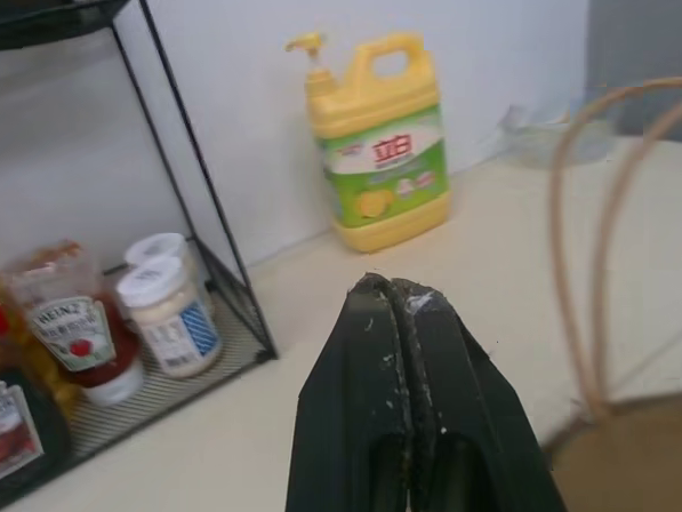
How far off is the spot at x=433, y=497 from whoever took this picture?
Around 62 mm.

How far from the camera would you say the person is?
I can't answer that: there isn't a person in the photo.

Locate a ketchup bottle and estimate the distance from the camera (millimetres).
x=78, y=332, 385 mm

